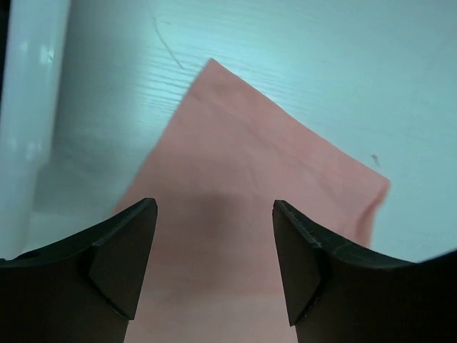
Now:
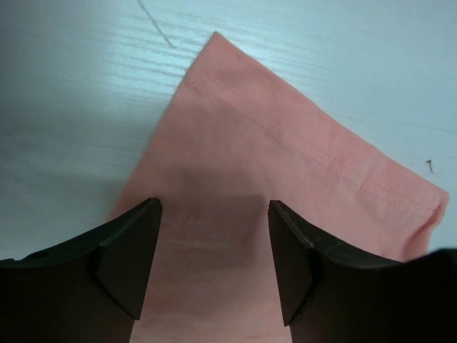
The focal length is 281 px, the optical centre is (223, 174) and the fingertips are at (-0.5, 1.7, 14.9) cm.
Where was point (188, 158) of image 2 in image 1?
[190, 146]
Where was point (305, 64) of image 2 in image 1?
[275, 81]
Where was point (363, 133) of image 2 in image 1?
[321, 133]
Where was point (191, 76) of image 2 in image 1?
[193, 88]
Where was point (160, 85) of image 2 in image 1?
[172, 93]
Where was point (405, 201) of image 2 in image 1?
[357, 186]
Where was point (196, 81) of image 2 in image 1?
[197, 91]
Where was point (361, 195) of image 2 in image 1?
[322, 180]
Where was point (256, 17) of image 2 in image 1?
[240, 49]
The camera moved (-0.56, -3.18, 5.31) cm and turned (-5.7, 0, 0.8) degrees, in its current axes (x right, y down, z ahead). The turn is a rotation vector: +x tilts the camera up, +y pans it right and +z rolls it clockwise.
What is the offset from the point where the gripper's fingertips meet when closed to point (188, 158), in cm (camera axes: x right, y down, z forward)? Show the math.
Same point in image 1: (190, 146)
Lens distortion: small
Corrected for the turn = (190, 146) rotated by (5.7, 0, -0.8) degrees = (189, 118)
Disparity in y = 118 - 158 = -40 px
Pixels from centre = 118 - 174 = -56 px
Depth = (focal length * move down - pixels from centre * move ahead) / disparity = (281 * (-3.18) - (-56) * 5.31) / (-40) = (-893.58 - (-297.36)) / (-40) = -596.22 / (-40) = 14.9 cm
Right of the camera = (x - centre x) * depth / focal length = (188 - 223) * 14.9 / 281 = -1.9 cm
Down from the camera = (y - centre y) * depth / focal length = (158 - 174) * 14.9 / 281 = -0.8 cm
Offset = (right, down, depth) - fingertips = (-1.9, -0.8, 14.9) - (-0.5, 1.7, 14.9) = (-1.4, -2.5, 0.0) cm
Would closing now pinch that exact spot? no
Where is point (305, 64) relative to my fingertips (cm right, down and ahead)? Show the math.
Same point in image 1: (275, 81)
Lens distortion: small
Corrected for the turn = (275, 81) rotated by (5.7, 0, -0.8) degrees = (275, 48)
Disparity in x = 275 - 305 = -30 px
Pixels from centre = 275 - 223 = 52 px
Depth = (focal length * move right - pixels from centre * move ahead) / disparity = (281 * (-0.56) - 52 * 5.31) / (-30) = (-157.36 - 276.12) / (-30) = -433.48 / (-30) = 14.4 cm
Right of the camera = (x - centre x) * depth / focal length = (305 - 223) * 14.4 / 281 = 4.2 cm
Down from the camera = (y - centre y) * depth / focal length = (64 - 174) * 14.4 / 281 = -5.6 cm
Offset = (right, down, depth) - fingertips = (4.2, -5.6, 14.4) - (-0.5, 1.7, 14.9) = (4.7, -7.3, -0.5) cm
Would closing now pinch that exact spot? no
